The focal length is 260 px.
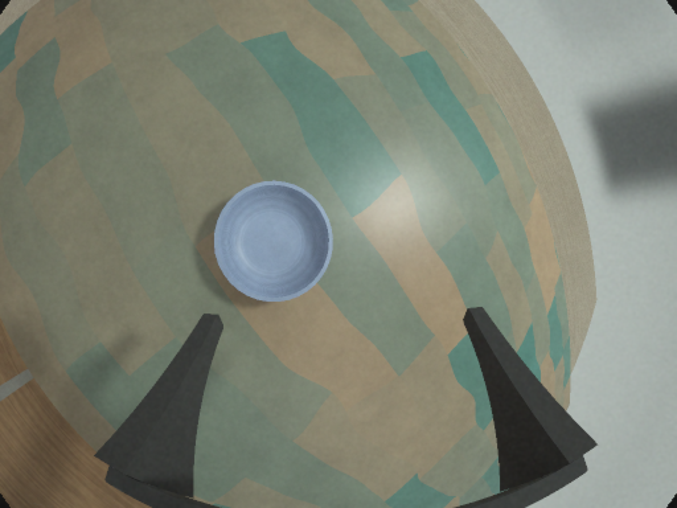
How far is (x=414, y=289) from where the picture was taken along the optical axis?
0.789 ft

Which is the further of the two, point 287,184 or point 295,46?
point 295,46

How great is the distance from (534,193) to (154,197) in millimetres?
527

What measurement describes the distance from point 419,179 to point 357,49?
0.17m

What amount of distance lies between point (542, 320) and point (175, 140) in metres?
0.59

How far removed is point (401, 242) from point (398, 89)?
0.17 meters

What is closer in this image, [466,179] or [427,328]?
[427,328]

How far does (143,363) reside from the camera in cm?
14.8

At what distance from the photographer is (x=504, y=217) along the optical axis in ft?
1.00

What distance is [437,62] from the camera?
273 mm

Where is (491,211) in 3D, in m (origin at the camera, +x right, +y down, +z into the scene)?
(0.200, -0.056, 0.293)

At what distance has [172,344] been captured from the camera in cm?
15.9

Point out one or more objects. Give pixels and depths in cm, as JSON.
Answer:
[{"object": "bowl", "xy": [273, 241], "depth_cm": 18.7}]

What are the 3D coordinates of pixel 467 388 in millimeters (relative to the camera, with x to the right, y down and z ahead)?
(168, 175, 276)

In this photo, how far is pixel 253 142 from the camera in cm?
18.5

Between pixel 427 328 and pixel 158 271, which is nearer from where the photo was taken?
pixel 158 271

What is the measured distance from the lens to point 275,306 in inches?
7.52

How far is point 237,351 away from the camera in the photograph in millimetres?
178
